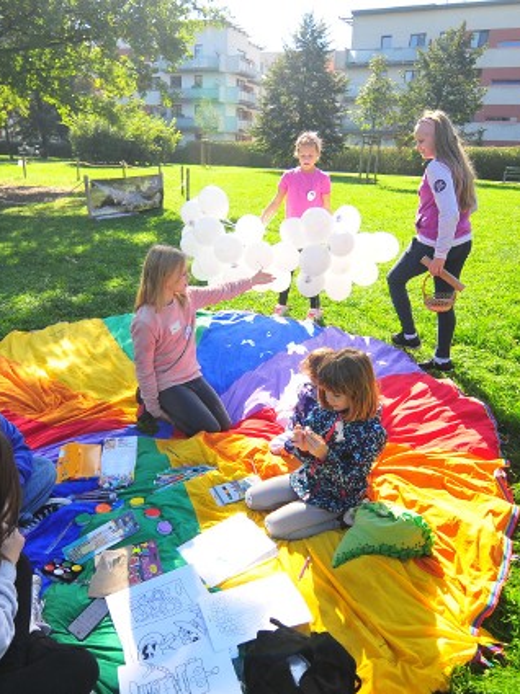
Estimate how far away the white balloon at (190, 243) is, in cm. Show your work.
Edge pixels: (183, 227), (194, 258)
True span ~ 34.2 cm
Apparent span = sqrt((194 - 183)**2 + (258 - 227)**2) = 33 px
Focal length ~ 520 px
Depth = focal length * true span / apparent span = 520 * 34.2 / 33 = 538.9 cm
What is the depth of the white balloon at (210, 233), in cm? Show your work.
Edge pixels: (193, 231), (225, 231)
True span ~ 30.2 cm
Apparent span = 225 - 193 = 32 px
Depth = focal length * true span / apparent span = 520 * 30.2 / 32 = 490.8 cm
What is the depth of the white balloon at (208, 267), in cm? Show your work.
Edge pixels: (210, 246), (210, 283)
True span ~ 37.4 cm
Apparent span = 283 - 246 = 37 px
Depth = focal length * true span / apparent span = 520 * 37.4 / 37 = 525.6 cm
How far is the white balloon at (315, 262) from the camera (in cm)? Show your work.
Edge pixels: (315, 244), (315, 276)
True span ~ 30.6 cm
Apparent span = 276 - 244 = 32 px
Depth = focal length * true span / apparent span = 520 * 30.6 / 32 = 497.2 cm
